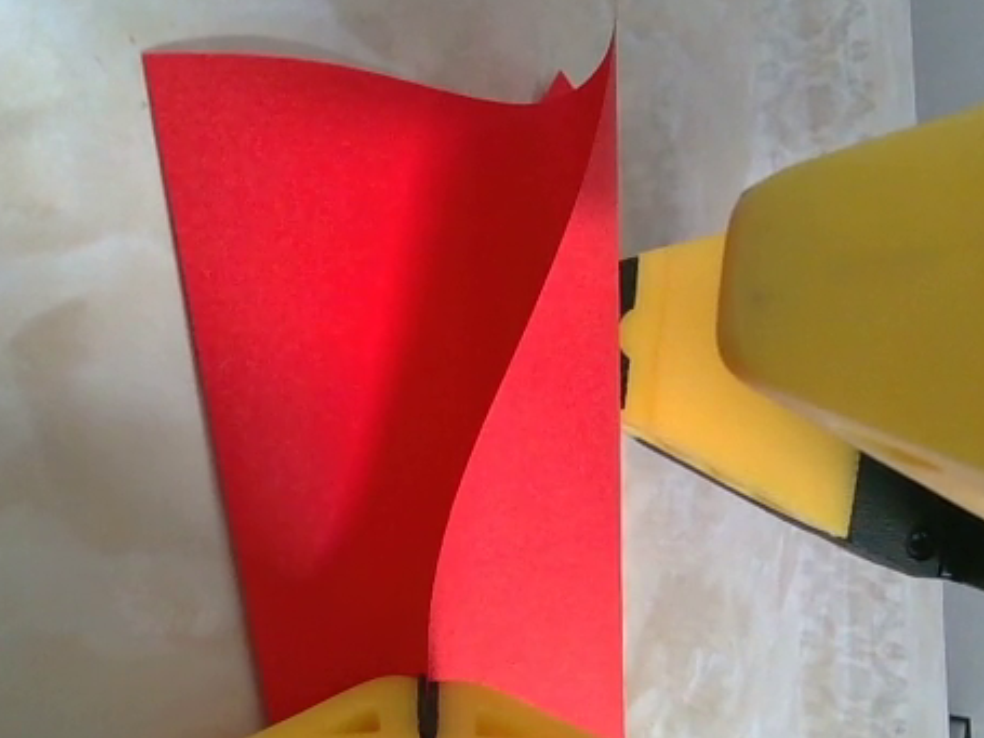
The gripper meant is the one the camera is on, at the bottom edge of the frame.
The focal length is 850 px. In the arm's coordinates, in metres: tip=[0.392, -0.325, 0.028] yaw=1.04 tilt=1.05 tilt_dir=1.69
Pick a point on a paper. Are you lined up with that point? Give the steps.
Paper: pixel (375, 323)
Going straight down, the gripper lands at: (353, 711)
Gap right in the image ≈ -0.003 m
Gap up in the image ≈ 0.046 m
Image right, in the arm's axes = (cos(yaw), sin(yaw)) = (cos(1.04), sin(1.04)) = (0.506, 0.862)
Image up, in the arm's axes = (-sin(yaw), cos(yaw)) = (-0.862, 0.506)
Move = gap right × image right + gap up × image up = -0.003 × (0.506, 0.862) + 0.046 × (-0.862, 0.506) = (-0.041, 0.021) m
Target = tip + move = (0.392, -0.325) + (-0.041, 0.021) = (0.351, -0.304) m
Distance to move = √((-0.041)² + 0.021²) = 0.046 m
Lined up (within 0.02 m)? 0.046 ≥ 0.02, so no
